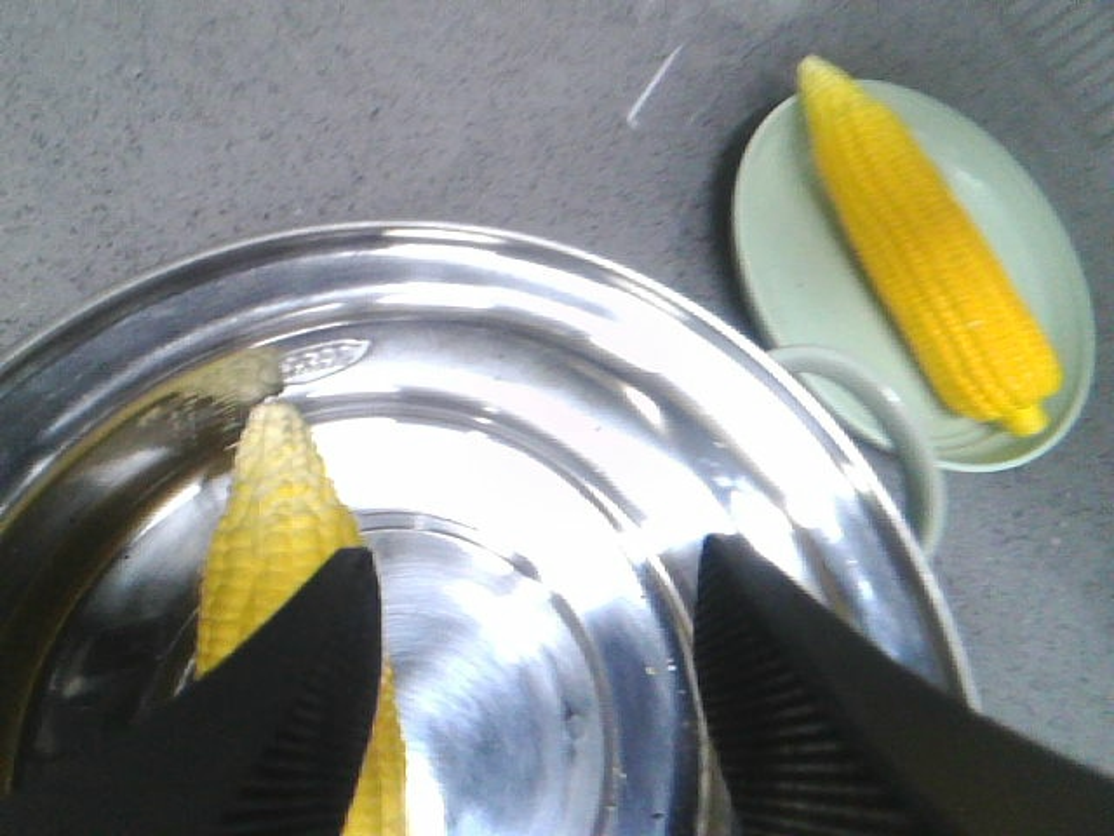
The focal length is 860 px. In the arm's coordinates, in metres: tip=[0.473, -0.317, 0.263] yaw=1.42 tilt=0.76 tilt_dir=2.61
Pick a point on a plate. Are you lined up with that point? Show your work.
Plate: pixel (806, 288)
Spot straight below the gripper: (328, 640)
Offset right in the picture ≈ 0.208 m
Offset up in the picture ≈ 0.163 m
Picture right, in the arm's axes = (cos(yaw), sin(yaw)) = (cos(1.42), sin(1.42)) = (0.150, 0.989)
Picture up, in the arm's axes = (-sin(yaw), cos(yaw)) = (-0.989, 0.150)
Move = offset right × picture right + offset up × picture up = 0.208 × (0.150, 0.989) + 0.163 × (-0.989, 0.150) = (-0.130, 0.230) m
Target = tip + move = (0.473, -0.317) + (-0.130, 0.230) = (0.343, -0.087) m
Distance to move = √((-0.130)² + 0.230²) = 0.264 m
Lined up (within 0.02 m)? 0.264 ≥ 0.02, so no
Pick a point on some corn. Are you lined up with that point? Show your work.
Corn: pixel (984, 356)
Spot straight below the gripper: (328, 640)
Offset right in the picture ≈ 0.270 m
Offset up in the picture ≈ 0.125 m
Picture right, in the arm's axes = (cos(yaw), sin(yaw)) = (cos(1.42), sin(1.42)) = (0.150, 0.989)
Picture up, in the arm's axes = (-sin(yaw), cos(yaw)) = (-0.989, 0.150)
Move = offset right × picture right + offset up × picture up = 0.270 × (0.150, 0.989) + 0.125 × (-0.989, 0.150) = (-0.083, 0.286) m
Target = tip + move = (0.473, -0.317) + (-0.083, 0.286) = (0.390, -0.031) m
Distance to move = √((-0.083)² + 0.286²) = 0.298 m
Lined up (within 0.02 m)? 0.298 ≥ 0.02, so no
